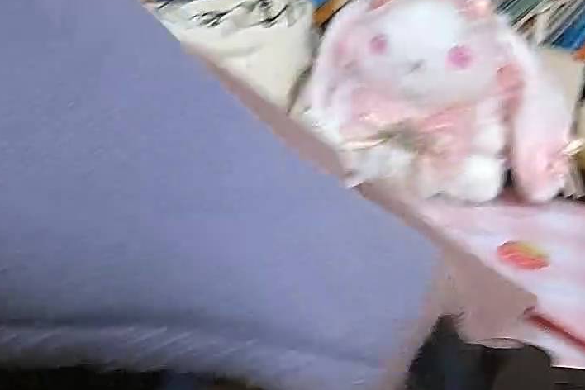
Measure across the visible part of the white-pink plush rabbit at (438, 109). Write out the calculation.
Physical span ≈ 19.1 cm
Endpoints: (355, 2), (501, 190)
Apparent span = √((501 − 355)² + (190 − 2)²) = 238 px
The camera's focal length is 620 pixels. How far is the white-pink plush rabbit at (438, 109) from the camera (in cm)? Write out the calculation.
Distance from the camera = focal length × physical span ÷ apparent span = 620 × 19.1 ÷ 238 = 49.8 cm
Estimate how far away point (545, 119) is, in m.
0.450
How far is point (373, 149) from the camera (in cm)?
48.5
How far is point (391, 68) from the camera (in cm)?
45.8
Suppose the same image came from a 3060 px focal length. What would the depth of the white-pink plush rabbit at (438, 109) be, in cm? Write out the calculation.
Distance from the camera = focal length × physical span ÷ apparent span = 3060 × 19.1 ÷ 238 = 245.6 cm
